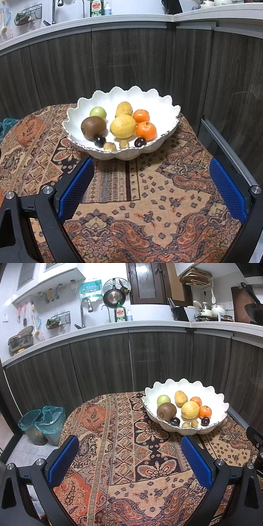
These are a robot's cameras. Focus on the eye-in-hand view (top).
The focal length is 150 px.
> How wide is the yellow lemon located at (x=123, y=126), for grasping purposes? Round it. Spell it out.
six centimetres
> How far would I have to move to get from the yellow lemon located at (x=123, y=126) to the white scalloped bowl located at (x=164, y=109) in a straight line? Round it. Spell it out.
thirteen centimetres
